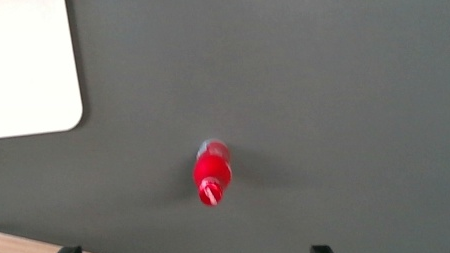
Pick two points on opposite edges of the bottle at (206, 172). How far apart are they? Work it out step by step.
Actual span ≈ 5.2 cm
Edges: (193, 172), (231, 172)
Span in pixels = 231 - 193 = 38 px
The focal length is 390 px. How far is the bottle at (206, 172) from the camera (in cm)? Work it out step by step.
Depth = focal length * actual span / span in pixels = 390 * 5.2 / 38 = 53.4 cm
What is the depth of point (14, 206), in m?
0.629
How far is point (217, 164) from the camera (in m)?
0.519
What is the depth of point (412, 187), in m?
0.625
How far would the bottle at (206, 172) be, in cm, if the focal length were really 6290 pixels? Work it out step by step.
Depth = focal length * actual span / span in pixels = 6290 * 5.2 / 38 = 860.7 cm
